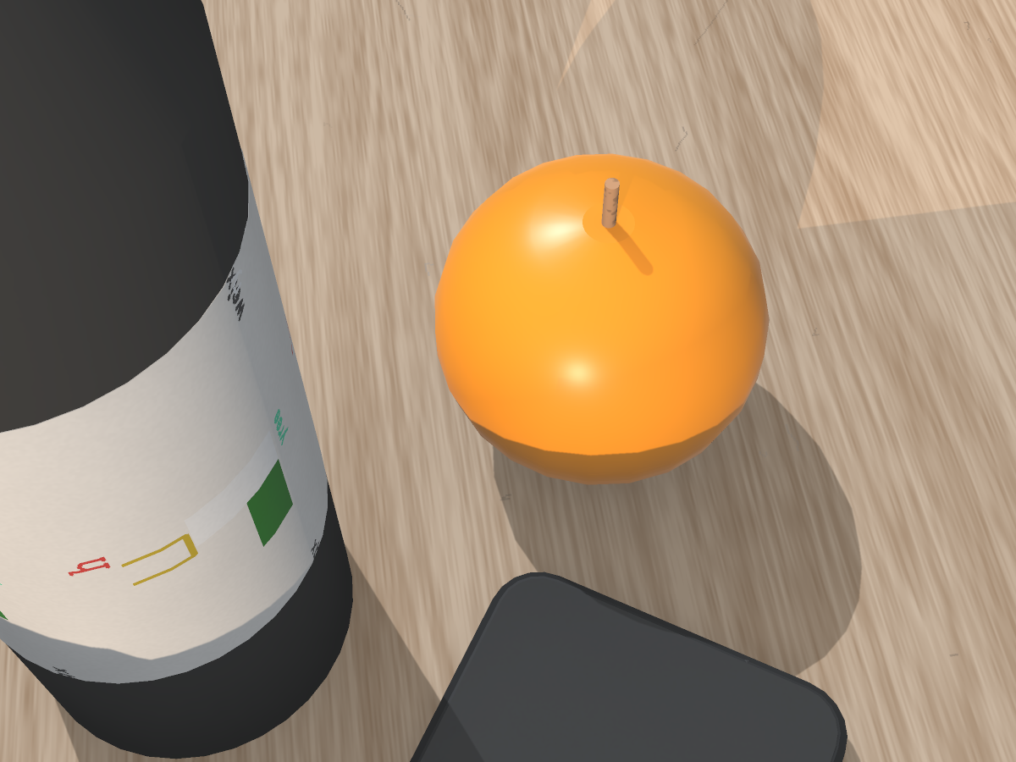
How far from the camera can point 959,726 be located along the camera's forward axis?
9.33 inches

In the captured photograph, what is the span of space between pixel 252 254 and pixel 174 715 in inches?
3.73

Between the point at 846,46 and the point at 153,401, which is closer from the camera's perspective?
the point at 153,401

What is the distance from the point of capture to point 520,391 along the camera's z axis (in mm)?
226

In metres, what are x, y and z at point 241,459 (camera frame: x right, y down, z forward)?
(-0.035, 0.010, 0.171)

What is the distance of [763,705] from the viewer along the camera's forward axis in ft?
0.757

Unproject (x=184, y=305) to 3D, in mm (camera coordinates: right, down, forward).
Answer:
(-35, -8, 142)

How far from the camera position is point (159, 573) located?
0.572 feet

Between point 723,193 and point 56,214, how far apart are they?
208 mm

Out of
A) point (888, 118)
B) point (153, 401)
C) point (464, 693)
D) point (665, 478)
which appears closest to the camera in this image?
point (153, 401)

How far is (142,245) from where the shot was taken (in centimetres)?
13.0

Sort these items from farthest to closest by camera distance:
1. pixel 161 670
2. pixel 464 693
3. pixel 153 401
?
1. pixel 464 693
2. pixel 161 670
3. pixel 153 401

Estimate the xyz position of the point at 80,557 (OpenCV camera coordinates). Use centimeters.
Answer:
(-5.4, 2.2, 16.4)

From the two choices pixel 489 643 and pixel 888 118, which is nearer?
pixel 489 643

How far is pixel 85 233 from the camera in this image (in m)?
0.123

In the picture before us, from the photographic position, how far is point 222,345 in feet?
0.502

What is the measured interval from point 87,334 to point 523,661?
0.412ft

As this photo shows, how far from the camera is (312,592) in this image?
217 mm

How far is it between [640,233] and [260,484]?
0.083 metres

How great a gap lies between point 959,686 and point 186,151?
0.585 feet

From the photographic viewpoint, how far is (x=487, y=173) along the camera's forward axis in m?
0.308

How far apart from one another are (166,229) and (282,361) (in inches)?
1.81
